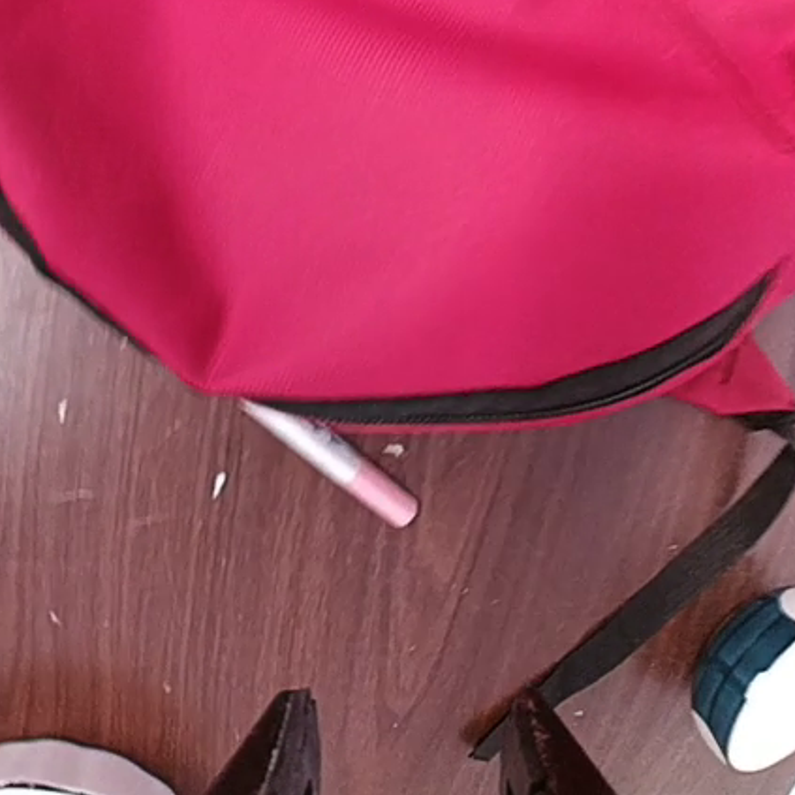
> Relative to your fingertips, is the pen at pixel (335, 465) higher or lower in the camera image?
In the camera image, the pen at pixel (335, 465) appears higher than the fingertips.
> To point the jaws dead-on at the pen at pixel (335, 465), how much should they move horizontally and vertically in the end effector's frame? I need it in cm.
You'd move 2.6 centimetres to the left and 3.5 centimetres down.
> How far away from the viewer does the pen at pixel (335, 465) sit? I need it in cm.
Estimated at 23.1 centimetres.
